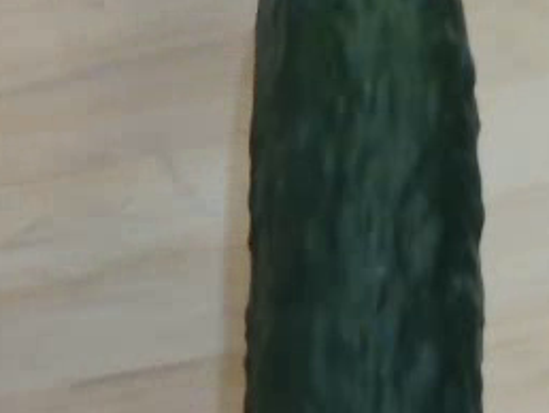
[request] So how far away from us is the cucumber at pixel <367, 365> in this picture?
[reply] 6.4 in.
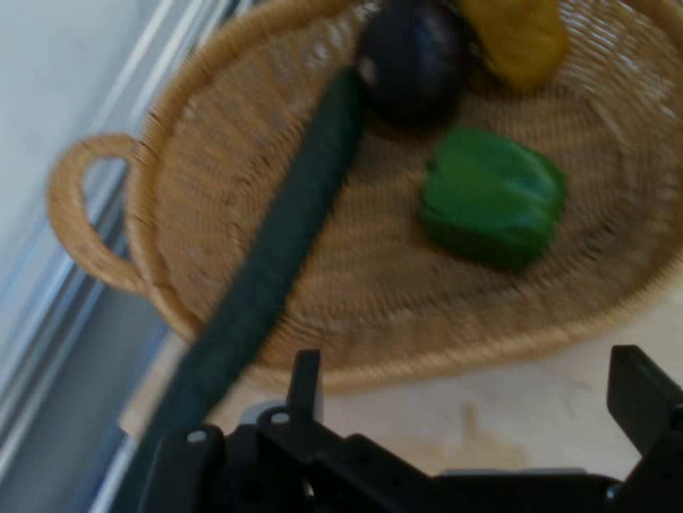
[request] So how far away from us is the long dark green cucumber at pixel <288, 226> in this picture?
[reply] 15.9 in.
